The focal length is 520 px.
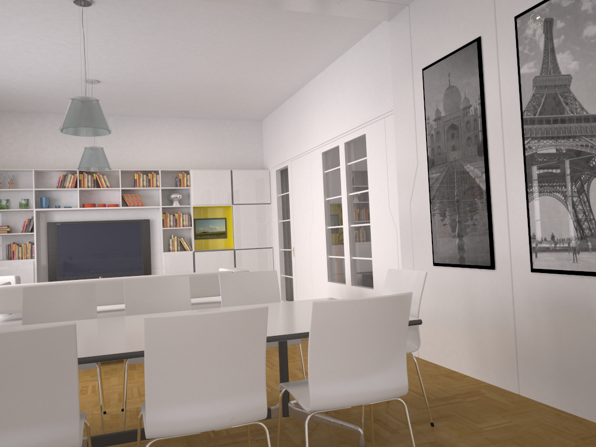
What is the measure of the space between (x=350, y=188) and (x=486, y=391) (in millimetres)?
3358

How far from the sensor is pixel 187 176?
932 cm

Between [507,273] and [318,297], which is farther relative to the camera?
[318,297]

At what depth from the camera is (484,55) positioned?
3912 mm

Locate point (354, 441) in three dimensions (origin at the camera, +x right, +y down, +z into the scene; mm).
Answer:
(323, 1317, 2971)

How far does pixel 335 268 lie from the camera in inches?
281

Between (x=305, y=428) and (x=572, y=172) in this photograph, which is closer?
(x=305, y=428)

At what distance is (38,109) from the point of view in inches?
340

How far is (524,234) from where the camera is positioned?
358 centimetres

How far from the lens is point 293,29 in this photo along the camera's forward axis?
5756 mm

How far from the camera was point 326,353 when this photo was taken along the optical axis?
2.17 meters

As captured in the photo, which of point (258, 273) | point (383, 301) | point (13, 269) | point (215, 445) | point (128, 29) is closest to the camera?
point (383, 301)

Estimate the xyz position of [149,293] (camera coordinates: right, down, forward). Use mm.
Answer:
(-1101, 597, 3836)

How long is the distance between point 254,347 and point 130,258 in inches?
296

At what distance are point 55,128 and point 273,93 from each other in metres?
3.88

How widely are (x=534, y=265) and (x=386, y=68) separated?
9.64ft

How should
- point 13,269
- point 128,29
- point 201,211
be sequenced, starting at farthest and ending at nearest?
1. point 201,211
2. point 13,269
3. point 128,29

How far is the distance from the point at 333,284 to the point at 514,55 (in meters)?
4.19

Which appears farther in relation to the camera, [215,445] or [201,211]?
[201,211]

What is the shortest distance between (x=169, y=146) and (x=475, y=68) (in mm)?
6722

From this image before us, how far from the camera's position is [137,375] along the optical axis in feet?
15.4

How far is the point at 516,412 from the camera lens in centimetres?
331

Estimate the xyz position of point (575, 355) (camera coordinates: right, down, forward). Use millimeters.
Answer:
(1727, 892, 3214)
